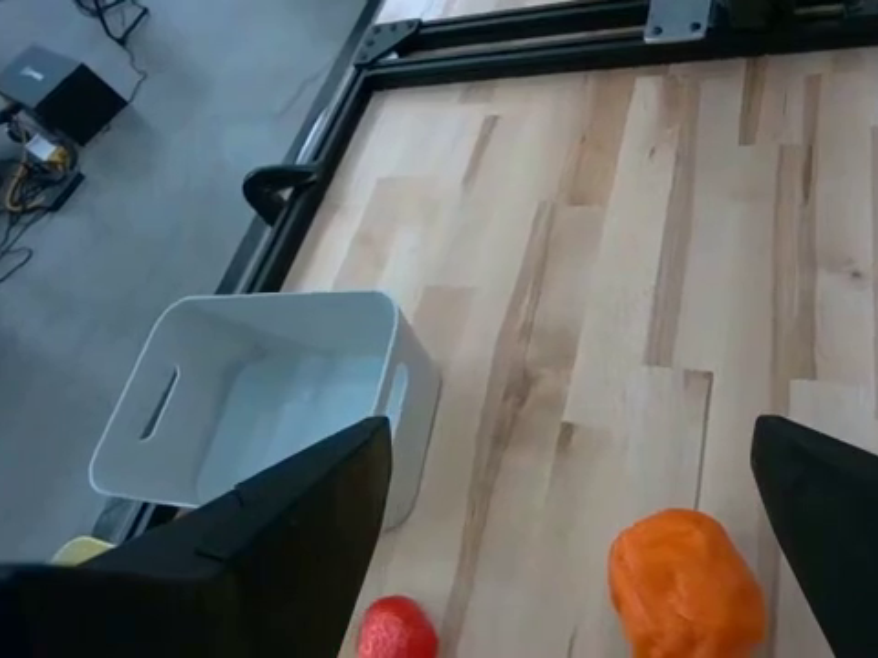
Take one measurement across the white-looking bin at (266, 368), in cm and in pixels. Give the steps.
True span ≈ 21.0 cm
Opposite edges: (128, 383), (432, 415)
Span in pixels = √((432 - 128)² + (415 - 383)²) = 306 px
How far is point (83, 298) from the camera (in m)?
2.10
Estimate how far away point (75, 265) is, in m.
2.21
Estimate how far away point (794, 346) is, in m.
0.35
